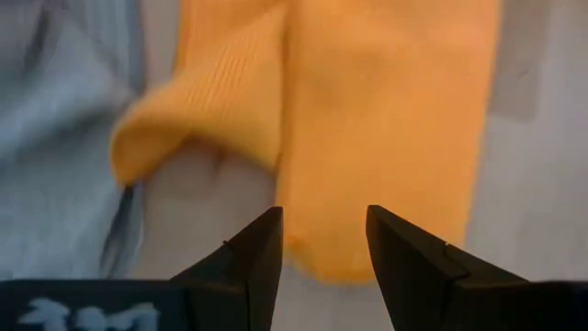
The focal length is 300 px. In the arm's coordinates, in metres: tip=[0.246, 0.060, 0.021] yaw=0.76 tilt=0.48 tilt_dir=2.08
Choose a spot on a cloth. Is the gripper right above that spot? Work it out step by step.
Cloth: pixel (70, 216)
Where the gripper would land: (315, 215)
Offset right in the image ≈ -0.100 m
Offset up in the image ≈ 0.000 m
Image right, in the arm's axes = (cos(yaw), sin(yaw)) = (cos(0.76), sin(0.76)) = (0.725, 0.689)
Image up, in the arm's axes = (-sin(yaw), cos(yaw)) = (-0.689, 0.725)
Move = offset right × image right + offset up × image up = -0.100 × (0.725, 0.689) + 0.000 × (-0.689, 0.725) = (-0.072, -0.069) m
Goal = tip + move = (0.246, 0.060) + (-0.072, -0.069) = (0.174, -0.009) m
Length of the move = √((-0.072)² + (-0.069)²) = 0.100 m
Lined up (within 0.02 m)? 0.100 ≥ 0.02, so no
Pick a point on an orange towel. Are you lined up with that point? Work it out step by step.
Orange towel: pixel (337, 83)
Where the gripper would land: (315, 215)
Offset right in the image ≈ 0.008 m
Offset up in the image ≈ 0.055 m
Image right, in the arm's axes = (cos(yaw), sin(yaw)) = (cos(0.76), sin(0.76)) = (0.725, 0.689)
Image up, in the arm's axes = (-sin(yaw), cos(yaw)) = (-0.689, 0.725)
Move = offset right × image right + offset up × image up = 0.008 × (0.725, 0.689) + 0.055 × (-0.689, 0.725) = (-0.032, 0.045) m
Goal = tip + move = (0.246, 0.060) + (-0.032, 0.045) = (0.214, 0.105) m
Length of the move = √((-0.032)² + 0.045²) = 0.055 m
Lined up (within 0.02 m)? 0.055 ≥ 0.02, so no
